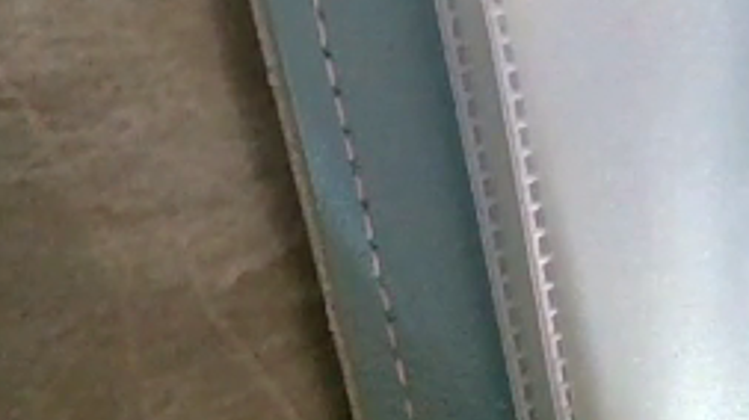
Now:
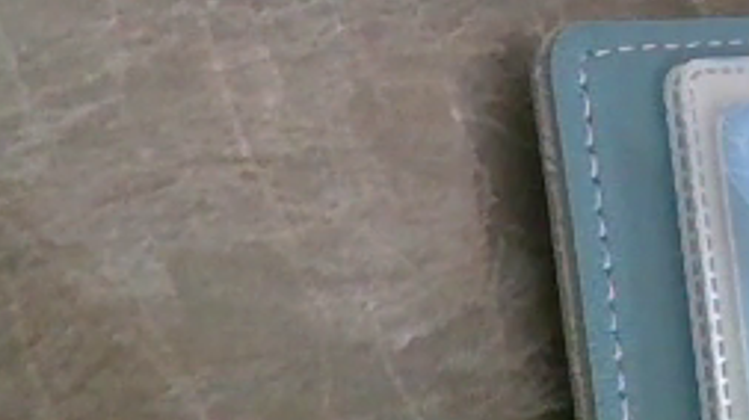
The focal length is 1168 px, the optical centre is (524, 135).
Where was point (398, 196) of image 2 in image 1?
[208, 107]
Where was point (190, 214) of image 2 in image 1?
out of view
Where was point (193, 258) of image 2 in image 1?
out of view
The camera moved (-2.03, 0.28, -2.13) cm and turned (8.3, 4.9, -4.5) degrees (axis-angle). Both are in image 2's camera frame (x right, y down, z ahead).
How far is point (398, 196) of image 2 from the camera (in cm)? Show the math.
In image 1: (208, 107)
Lens distortion: small
Without the rotation = (208, 107) rotated by (-8.3, -4.9, 4.5) degrees = (92, 249)
Parallax in x = 92 − 398 = -306 px
Pixels from centre = 92 − 524 = -432 px
Depth = (focal length × move right − pixels from centre × move ahead) ÷ parallax = (1168 × (-2.03) − (-432) × (-2.13)) ÷ (-306) = (-2371.04 − 920.16) ÷ (-306) = -3291.2 ÷ (-306) = 10.8 cm
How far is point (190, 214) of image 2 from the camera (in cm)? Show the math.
In image 1: out of view, so can't triangulate
Depth by eye ≈ 9.6 cm
